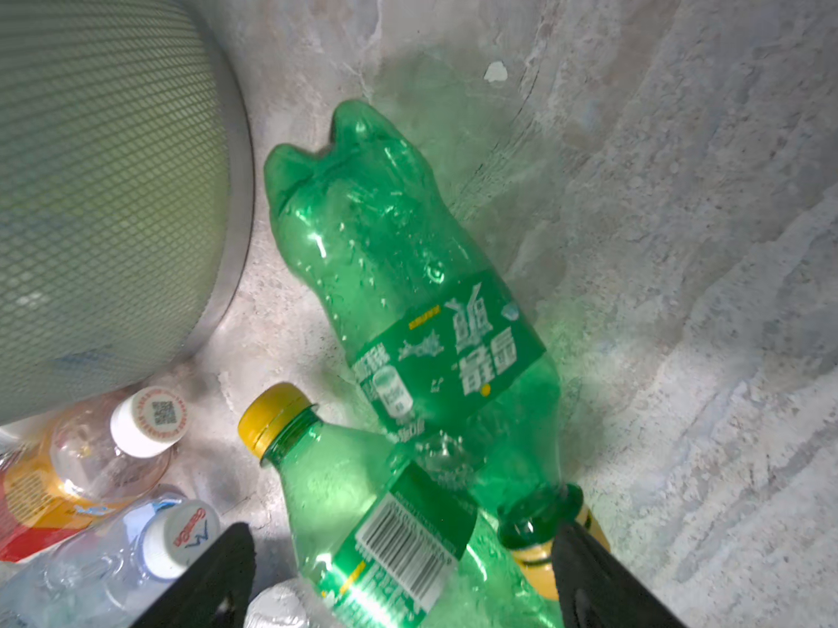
Q: how far in front of the tool tip is the green yellow-capped bottle seen at (373, 522), along the approach
A: 2.3cm
Q: Relative to my gripper, is the bin seen at (25, 174) on the left or the right?
A: Left
Q: Would the hand remain short of the bin seen at (25, 174) following a 2cm forward move along its axis?
A: Yes
Q: What left-right shift would put the TCP in line with the green yellow-capped bottle seen at (373, 522)?
A: Left: 0.8cm
